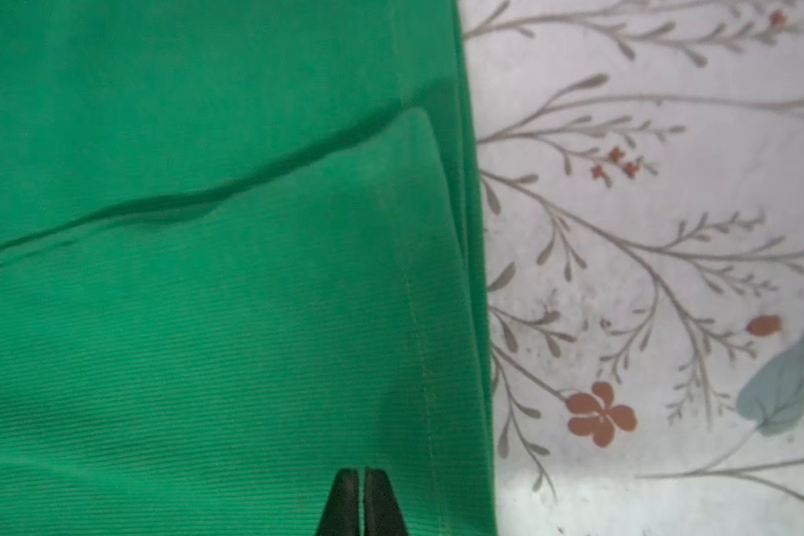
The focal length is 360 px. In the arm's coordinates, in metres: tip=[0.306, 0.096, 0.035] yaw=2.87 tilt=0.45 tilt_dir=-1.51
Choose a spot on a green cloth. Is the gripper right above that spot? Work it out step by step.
Green cloth: pixel (165, 273)
Going straight down, the gripper lands at: (367, 457)
Gap right in the picture ≈ -0.061 m
Gap up in the picture ≈ 0.052 m
Picture right, in the arm's axes = (cos(yaw), sin(yaw)) = (cos(2.87), sin(2.87)) = (-0.963, 0.268)
Picture up, in the arm's axes = (-sin(yaw), cos(yaw)) = (-0.268, -0.963)
Move = gap right · picture right + gap up · picture up = -0.061 · (-0.963, 0.268) + 0.052 · (-0.268, -0.963) = (0.045, -0.066) m
New position = tip + move = (0.306, 0.096) + (0.045, -0.066) = (0.351, 0.030) m
Distance to move = √(0.045² + (-0.066)²) = 0.080 m
Lined up (within 0.02 m)? 0.080 ≥ 0.02, so no
